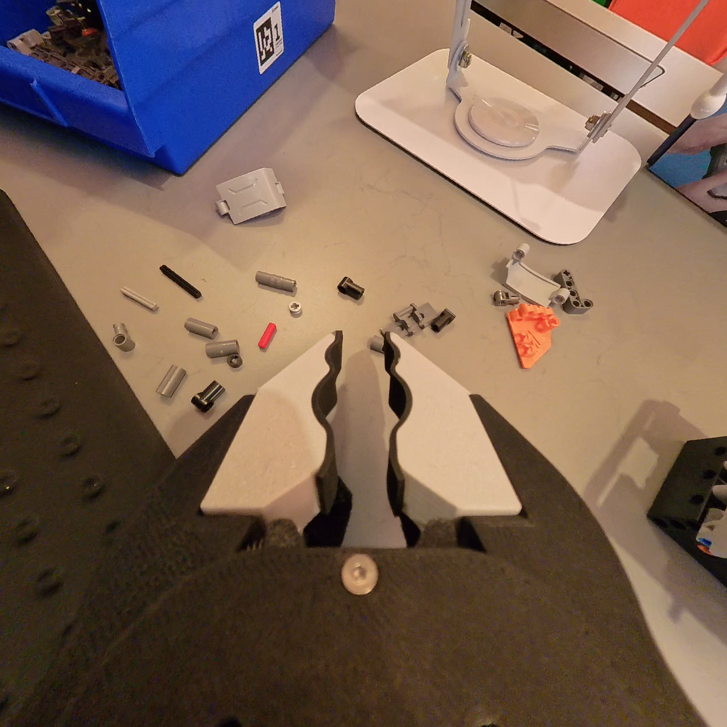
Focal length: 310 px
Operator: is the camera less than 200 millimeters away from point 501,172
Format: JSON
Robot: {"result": false}
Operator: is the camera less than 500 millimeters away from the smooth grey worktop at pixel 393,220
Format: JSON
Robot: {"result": true}
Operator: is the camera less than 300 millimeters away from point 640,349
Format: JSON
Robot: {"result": true}
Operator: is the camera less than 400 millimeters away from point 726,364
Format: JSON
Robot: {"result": true}
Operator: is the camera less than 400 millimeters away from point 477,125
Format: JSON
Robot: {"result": true}
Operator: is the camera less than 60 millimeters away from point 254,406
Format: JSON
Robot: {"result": false}
